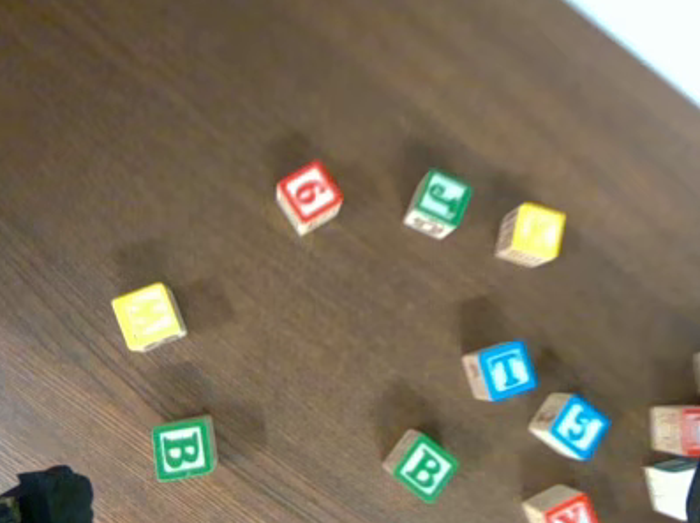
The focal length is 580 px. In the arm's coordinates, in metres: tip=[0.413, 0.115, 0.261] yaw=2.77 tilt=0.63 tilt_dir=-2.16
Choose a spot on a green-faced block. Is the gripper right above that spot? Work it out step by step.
Green-faced block: pixel (182, 439)
Going straight down, the gripper lands at: (302, 413)
Error right in the image ≈ -0.067 m
Error up in the image ≈ -0.012 m
Image right, in the arm's axes = (cos(yaw), sin(yaw)) = (cos(2.77), sin(2.77)) = (-0.932, 0.363)
Image up, in the arm's axes = (-sin(yaw), cos(yaw)) = (-0.363, -0.932)
Move = error right * image right + error up * image up = -0.067 * (-0.932, 0.363) + (-0.012) * (-0.363, -0.932) = (0.067, -0.013) m
Goal = tip + move = (0.413, 0.115) + (0.067, -0.013) = (0.480, 0.102) m
Distance to move = sqrt(0.067^2 + (-0.013)^2) = 0.068 m
Lined up (within 0.02 m)? 0.068 >= 0.02, so no
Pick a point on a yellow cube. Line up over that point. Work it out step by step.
Yellow cube: pixel (147, 310)
Going straight down, the gripper lands at: (302, 413)
Error right in the image ≈ -0.091 m
Error up in the image ≈ 0.059 m
Image right, in the arm's axes = (cos(yaw), sin(yaw)) = (cos(2.77), sin(2.77)) = (-0.932, 0.363)
Image up, in the arm's axes = (-sin(yaw), cos(yaw)) = (-0.363, -0.932)
Move = error right * image right + error up * image up = -0.091 * (-0.932, 0.363) + 0.059 * (-0.363, -0.932) = (0.063, -0.088) m
Goal = tip + move = (0.413, 0.115) + (0.063, -0.088) = (0.476, 0.027) m
Distance to move = sqrt(0.063^2 + (-0.088)^2) = 0.108 m
Lined up already (within 0.02 m)? 0.108 >= 0.02, so no
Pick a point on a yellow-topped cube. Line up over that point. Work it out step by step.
Yellow-topped cube: pixel (531, 236)
Going straight down, the gripper lands at: (302, 413)
Error right in the image ≈ 0.142 m
Error up in the image ≈ 0.112 m
Image right, in the arm's axes = (cos(yaw), sin(yaw)) = (cos(2.77), sin(2.77)) = (-0.932, 0.363)
Image up, in the arm's axes = (-sin(yaw), cos(yaw)) = (-0.363, -0.932)
Move = error right * image right + error up * image up = 0.142 * (-0.932, 0.363) + 0.112 * (-0.363, -0.932) = (-0.173, -0.053) m
Goal = tip + move = (0.413, 0.115) + (-0.173, -0.053) = (0.240, 0.062) m
Distance to move = sqrt((-0.173)^2 + (-0.053)^2) = 0.181 m
Lined up already (within 0.02 m)? 0.181 >= 0.02, so no
